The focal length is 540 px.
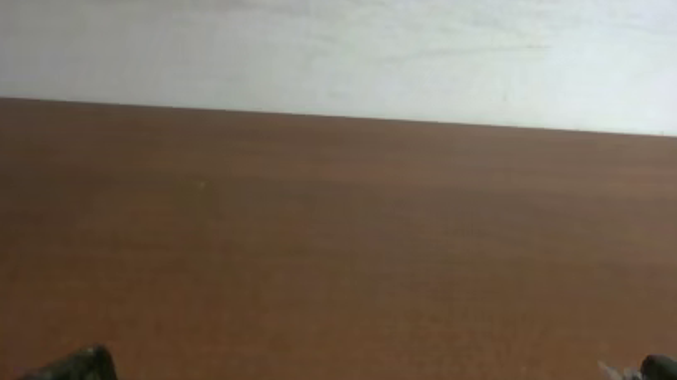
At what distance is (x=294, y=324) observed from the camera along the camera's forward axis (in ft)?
1.119

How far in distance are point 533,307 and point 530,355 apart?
4.4 cm

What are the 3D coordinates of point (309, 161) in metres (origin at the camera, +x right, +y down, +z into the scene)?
(-0.027, -0.027, 0.527)

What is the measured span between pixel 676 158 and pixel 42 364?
1.955 feet

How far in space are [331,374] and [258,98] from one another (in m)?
0.387

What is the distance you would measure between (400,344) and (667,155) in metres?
0.419

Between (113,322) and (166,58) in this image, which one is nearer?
(113,322)

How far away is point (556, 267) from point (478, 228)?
7.1 cm

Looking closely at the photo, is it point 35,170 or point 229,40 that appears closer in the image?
point 35,170

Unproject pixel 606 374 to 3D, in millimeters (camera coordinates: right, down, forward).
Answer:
(158, 109, 304)

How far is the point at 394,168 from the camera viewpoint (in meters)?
0.520

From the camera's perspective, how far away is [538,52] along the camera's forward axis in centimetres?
56.8

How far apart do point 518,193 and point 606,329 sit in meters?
0.172

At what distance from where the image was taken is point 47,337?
33.1 centimetres

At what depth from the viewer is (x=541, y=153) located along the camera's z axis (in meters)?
0.556

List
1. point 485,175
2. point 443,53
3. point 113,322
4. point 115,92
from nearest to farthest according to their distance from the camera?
point 113,322, point 485,175, point 443,53, point 115,92

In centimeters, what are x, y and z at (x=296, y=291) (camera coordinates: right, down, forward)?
(-2.8, 6.8, 36.7)

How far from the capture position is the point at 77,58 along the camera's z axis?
617 mm

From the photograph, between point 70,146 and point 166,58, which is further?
point 166,58

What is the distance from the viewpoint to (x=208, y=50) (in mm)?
600

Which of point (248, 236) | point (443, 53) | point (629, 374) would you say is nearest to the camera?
point (629, 374)

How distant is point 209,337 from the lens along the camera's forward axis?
33.2 cm

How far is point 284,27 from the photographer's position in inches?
22.85
